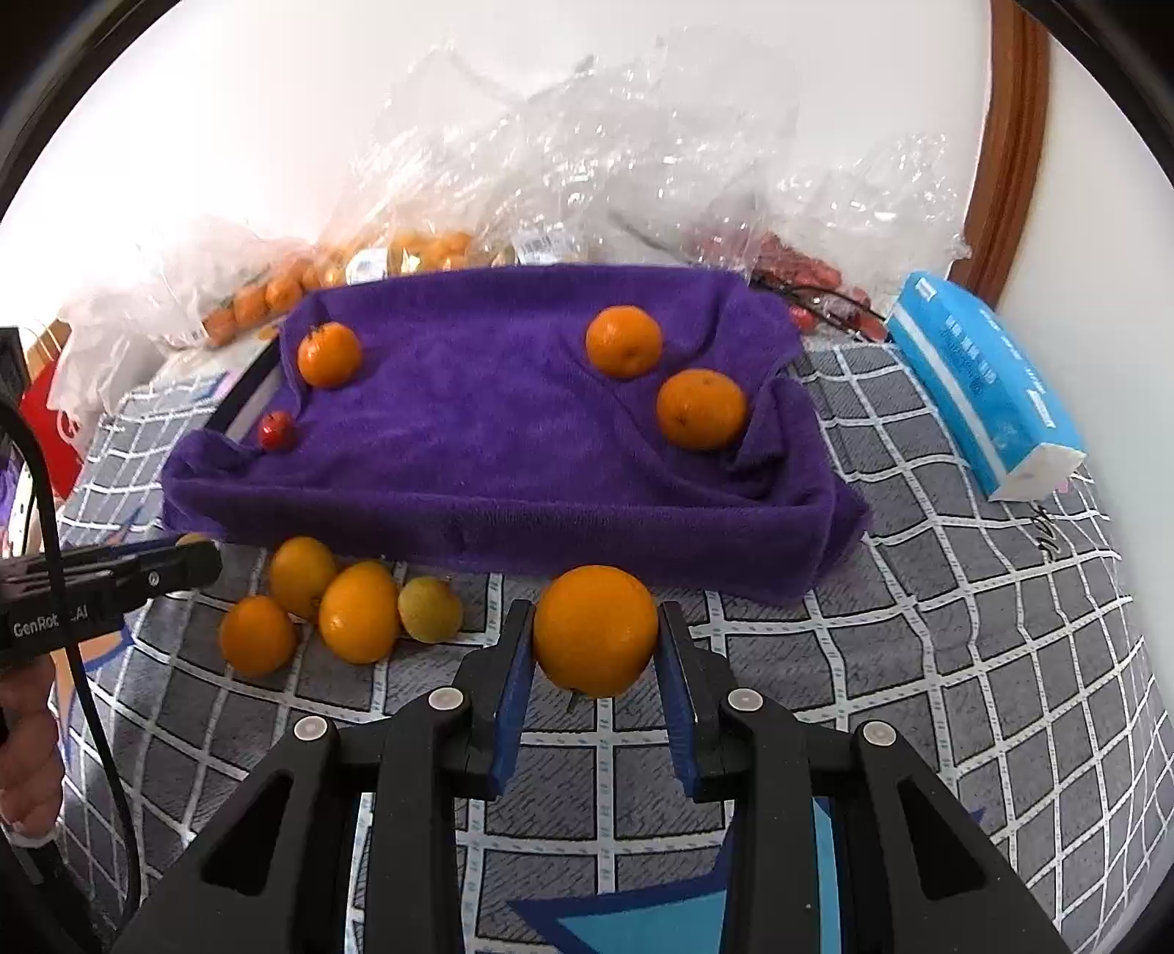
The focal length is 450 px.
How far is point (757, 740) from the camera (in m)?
0.066
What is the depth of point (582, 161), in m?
0.255
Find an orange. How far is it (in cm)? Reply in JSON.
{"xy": [596, 630], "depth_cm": 9.8}
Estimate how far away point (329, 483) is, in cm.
20.0
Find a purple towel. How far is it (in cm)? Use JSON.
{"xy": [478, 441], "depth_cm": 21.5}
